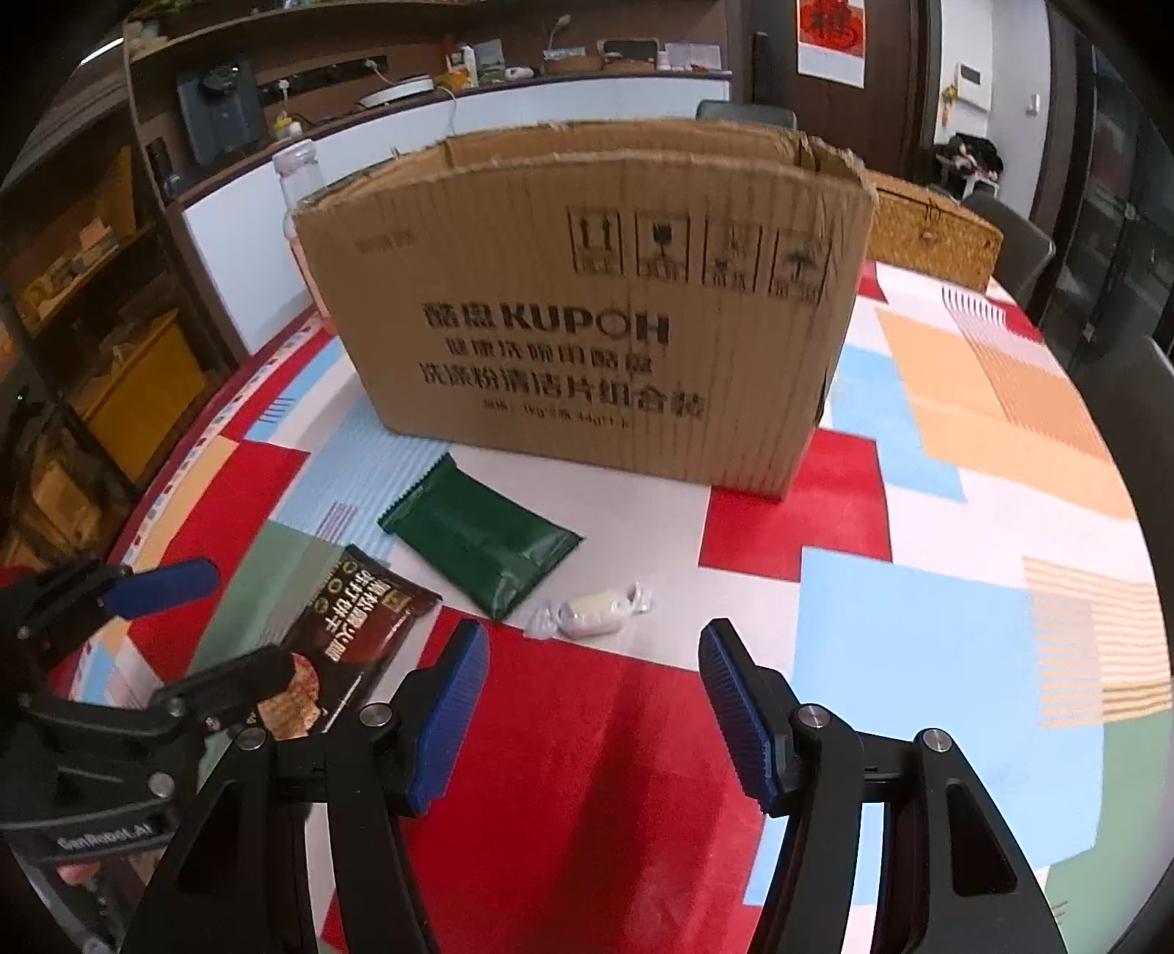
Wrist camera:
Q: Which side of the image would the cardboard box near [588, 309] move toward on its way to the black cracker packet near [353, 635], the left or the right?
A: Left
Q: Which horizontal direction does the black cracker packet near [353, 635] take toward the candy in this image, right or left?
A: Right
Q: which way does the green packet near [481, 540] move in the image to get to the cardboard box near [588, 309], up or down?
A: Up
Q: To get the cardboard box near [588, 309] onto the black cracker packet near [353, 635], is the required image direction down or up?
A: Down
